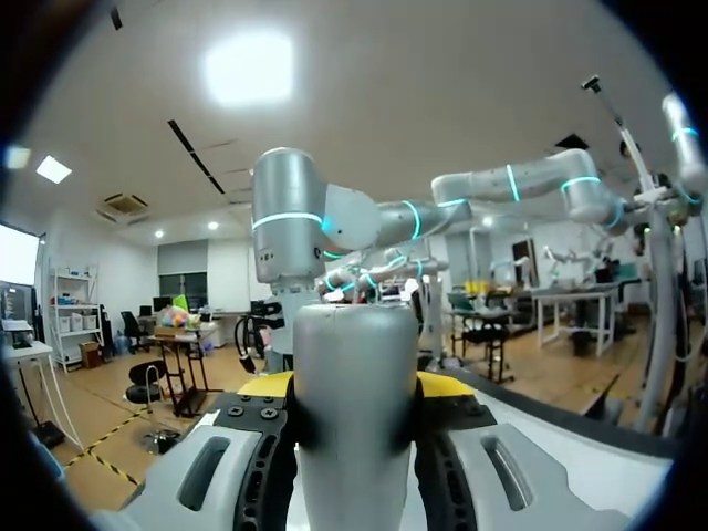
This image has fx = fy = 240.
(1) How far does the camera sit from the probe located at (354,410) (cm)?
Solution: Around 6.9 cm.
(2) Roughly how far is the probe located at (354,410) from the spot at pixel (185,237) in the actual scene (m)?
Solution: Around 5.714 m.
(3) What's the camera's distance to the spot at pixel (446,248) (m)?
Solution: Around 5.730 m.
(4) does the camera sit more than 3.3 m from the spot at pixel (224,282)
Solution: Yes.
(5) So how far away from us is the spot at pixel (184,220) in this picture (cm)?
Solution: Around 342.6 cm.
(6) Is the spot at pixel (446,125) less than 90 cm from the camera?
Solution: No.
